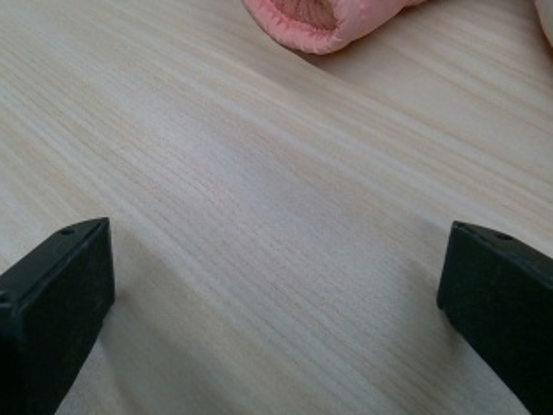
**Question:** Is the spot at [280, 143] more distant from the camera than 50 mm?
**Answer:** yes

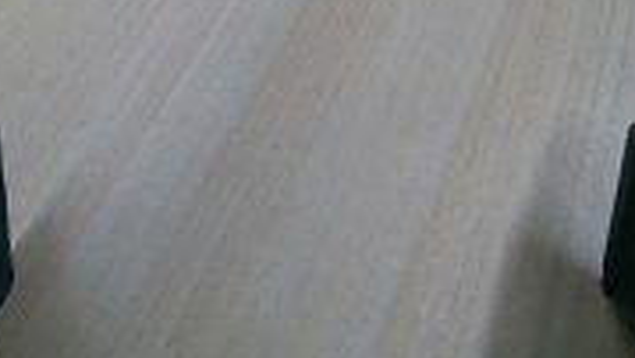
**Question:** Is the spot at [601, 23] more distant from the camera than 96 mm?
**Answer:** yes

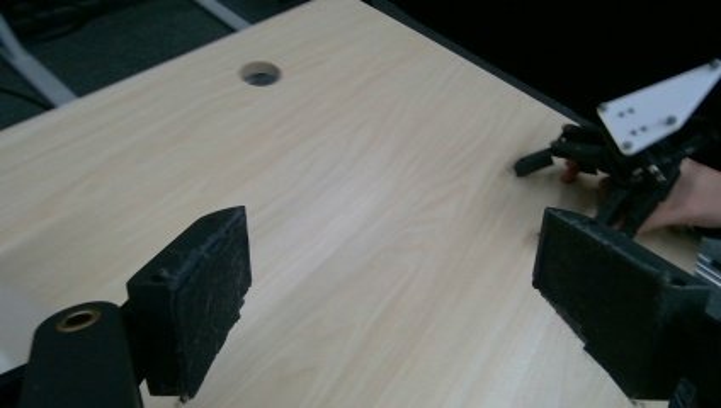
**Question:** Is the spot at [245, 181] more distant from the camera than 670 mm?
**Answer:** no

